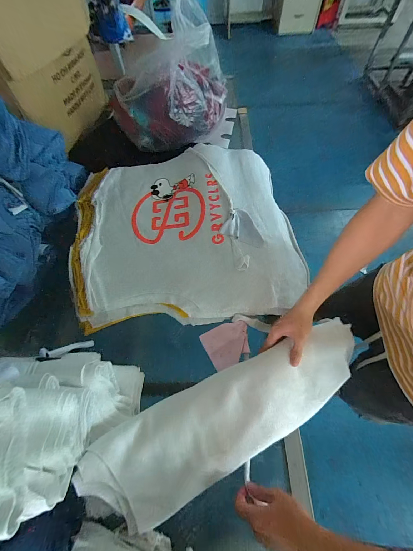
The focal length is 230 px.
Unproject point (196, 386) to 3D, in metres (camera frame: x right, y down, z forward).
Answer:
(-0.022, 0.247, 0.520)

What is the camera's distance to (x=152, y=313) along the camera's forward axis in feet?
2.113

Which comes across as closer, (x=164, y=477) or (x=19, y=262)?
(x=164, y=477)

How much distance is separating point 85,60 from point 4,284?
94.9 cm

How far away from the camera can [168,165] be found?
0.817 m

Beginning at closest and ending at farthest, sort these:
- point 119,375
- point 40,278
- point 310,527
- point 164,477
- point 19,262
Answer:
1. point 310,527
2. point 164,477
3. point 119,375
4. point 19,262
5. point 40,278

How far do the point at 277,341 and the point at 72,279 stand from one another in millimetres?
550

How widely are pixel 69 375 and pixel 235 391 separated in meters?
0.336

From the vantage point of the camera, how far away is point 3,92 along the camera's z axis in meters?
0.710

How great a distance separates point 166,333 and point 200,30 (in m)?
0.905

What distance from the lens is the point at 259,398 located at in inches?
18.87

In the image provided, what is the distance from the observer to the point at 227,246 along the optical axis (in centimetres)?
65.5

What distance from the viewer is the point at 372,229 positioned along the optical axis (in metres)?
0.423

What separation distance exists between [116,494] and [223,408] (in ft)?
0.783

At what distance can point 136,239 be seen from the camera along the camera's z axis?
27.34 inches

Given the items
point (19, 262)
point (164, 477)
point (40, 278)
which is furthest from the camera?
point (40, 278)

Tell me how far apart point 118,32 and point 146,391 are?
5.837 feet

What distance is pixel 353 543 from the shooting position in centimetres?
33.5

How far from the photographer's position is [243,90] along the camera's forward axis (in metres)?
1.149

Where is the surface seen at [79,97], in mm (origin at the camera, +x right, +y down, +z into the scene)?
(-507, -708, 932)

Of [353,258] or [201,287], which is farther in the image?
[201,287]

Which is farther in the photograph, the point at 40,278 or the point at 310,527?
the point at 40,278

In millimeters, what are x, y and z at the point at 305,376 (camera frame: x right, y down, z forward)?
(216, 220, 509)
